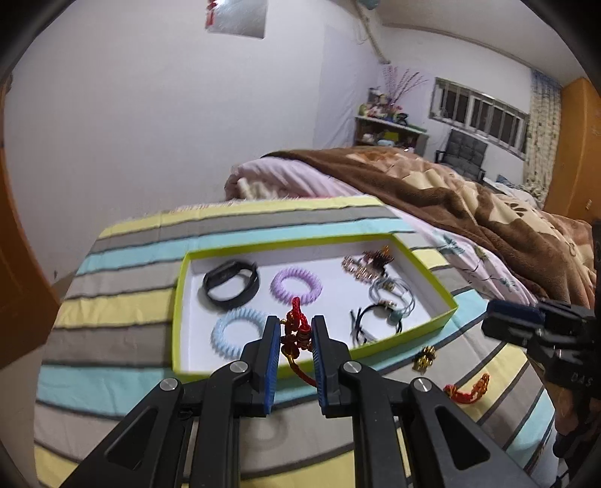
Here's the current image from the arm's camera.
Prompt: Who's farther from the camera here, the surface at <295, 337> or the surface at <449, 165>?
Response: The more distant is the surface at <449, 165>.

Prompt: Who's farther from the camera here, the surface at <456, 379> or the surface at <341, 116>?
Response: The more distant is the surface at <341, 116>.

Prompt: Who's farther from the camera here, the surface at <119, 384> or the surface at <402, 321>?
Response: The more distant is the surface at <402, 321>.

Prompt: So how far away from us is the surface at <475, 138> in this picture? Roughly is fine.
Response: The camera is 154 centimeters from the surface at <475, 138>.

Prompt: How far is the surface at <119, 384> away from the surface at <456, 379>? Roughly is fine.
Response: Around 32 centimeters.

